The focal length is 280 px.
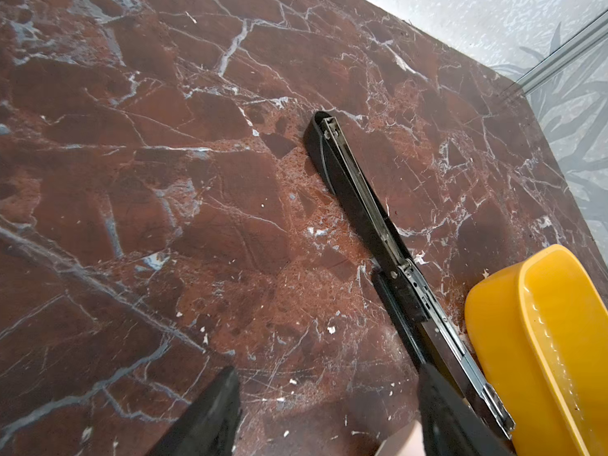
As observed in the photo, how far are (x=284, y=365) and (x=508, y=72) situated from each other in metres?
0.80

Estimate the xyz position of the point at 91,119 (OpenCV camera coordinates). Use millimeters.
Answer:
(-132, -64, 185)

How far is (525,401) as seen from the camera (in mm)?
209

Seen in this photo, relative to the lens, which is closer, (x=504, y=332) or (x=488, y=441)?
(x=488, y=441)

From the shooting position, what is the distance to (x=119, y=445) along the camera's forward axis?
14.1 cm

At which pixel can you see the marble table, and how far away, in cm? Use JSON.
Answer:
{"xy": [106, 192], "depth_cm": 17.5}

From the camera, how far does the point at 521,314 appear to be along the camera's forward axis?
0.20 meters

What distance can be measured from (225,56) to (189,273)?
182mm

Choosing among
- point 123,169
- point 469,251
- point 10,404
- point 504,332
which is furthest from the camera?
point 469,251

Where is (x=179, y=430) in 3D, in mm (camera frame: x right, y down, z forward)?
(-29, 45, 70)

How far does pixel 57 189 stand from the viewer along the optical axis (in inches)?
6.50

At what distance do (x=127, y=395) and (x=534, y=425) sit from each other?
0.29 meters

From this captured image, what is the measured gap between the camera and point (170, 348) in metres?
0.16

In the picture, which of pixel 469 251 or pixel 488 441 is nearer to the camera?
pixel 488 441

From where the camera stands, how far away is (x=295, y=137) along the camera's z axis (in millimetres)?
252

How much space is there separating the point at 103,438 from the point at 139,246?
8.8 cm

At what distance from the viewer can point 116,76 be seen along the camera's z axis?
0.20 m

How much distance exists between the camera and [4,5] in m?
0.19
